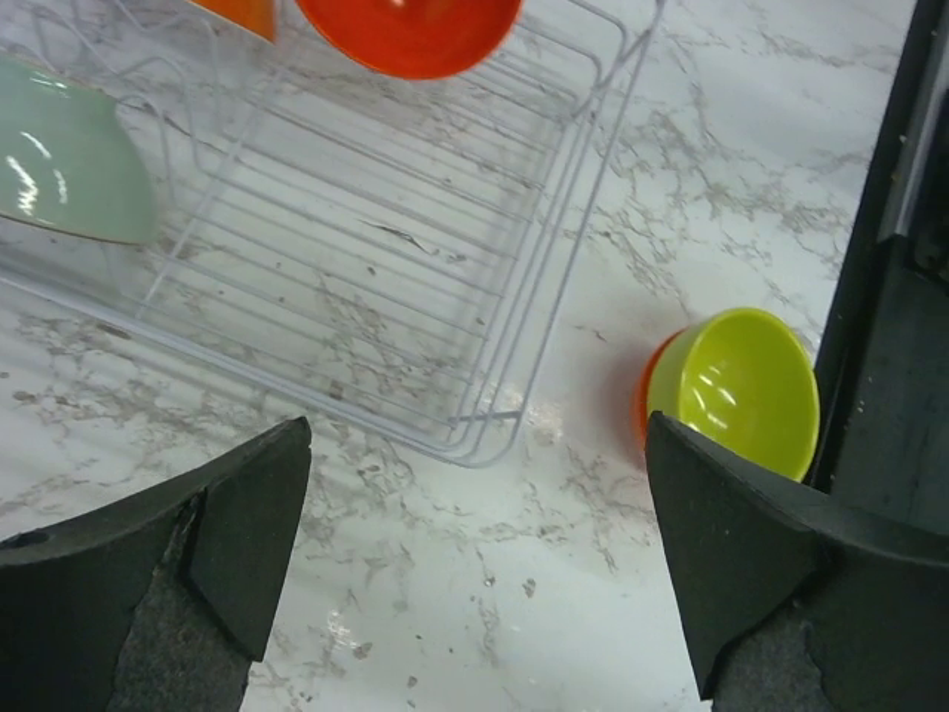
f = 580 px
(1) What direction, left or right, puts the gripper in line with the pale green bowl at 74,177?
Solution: Left
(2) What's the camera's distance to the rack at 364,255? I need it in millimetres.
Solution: 384 mm
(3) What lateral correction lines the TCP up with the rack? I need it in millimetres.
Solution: 76 mm left
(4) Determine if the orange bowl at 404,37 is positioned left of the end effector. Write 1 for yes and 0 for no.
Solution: 1
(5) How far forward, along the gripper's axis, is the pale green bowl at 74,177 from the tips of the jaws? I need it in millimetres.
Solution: 146 mm
